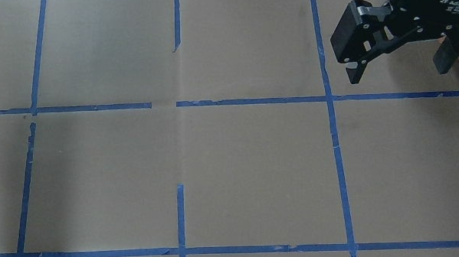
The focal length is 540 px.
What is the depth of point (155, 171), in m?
0.838
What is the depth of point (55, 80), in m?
0.916
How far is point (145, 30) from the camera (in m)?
0.947
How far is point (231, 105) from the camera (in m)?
0.873
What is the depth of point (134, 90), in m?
0.900
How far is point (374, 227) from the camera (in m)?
0.784
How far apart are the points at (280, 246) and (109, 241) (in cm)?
25.0
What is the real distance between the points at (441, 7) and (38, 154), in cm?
63.0
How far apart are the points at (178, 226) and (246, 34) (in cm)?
35.9
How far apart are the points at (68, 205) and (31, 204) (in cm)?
5.9
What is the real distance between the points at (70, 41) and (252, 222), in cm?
44.0
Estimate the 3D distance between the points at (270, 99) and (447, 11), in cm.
46.5
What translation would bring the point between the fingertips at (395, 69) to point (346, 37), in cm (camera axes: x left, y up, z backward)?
7.5, 2.4, 7.2
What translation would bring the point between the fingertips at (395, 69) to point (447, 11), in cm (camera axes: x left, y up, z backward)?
1.6, 3.6, 13.1
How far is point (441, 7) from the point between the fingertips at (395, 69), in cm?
14.0
